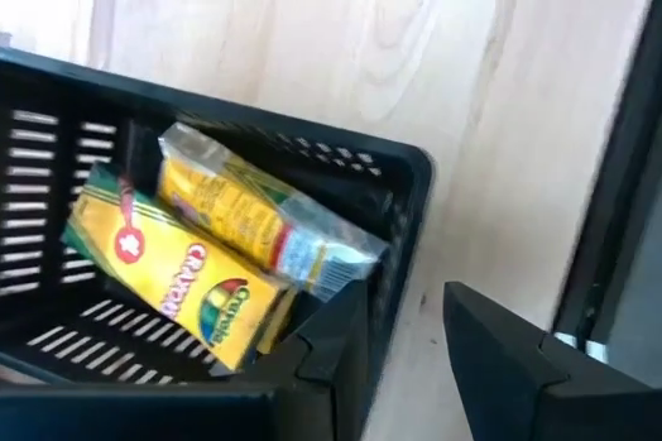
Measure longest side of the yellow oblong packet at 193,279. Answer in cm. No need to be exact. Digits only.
10
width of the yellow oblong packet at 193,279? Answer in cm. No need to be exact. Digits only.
3
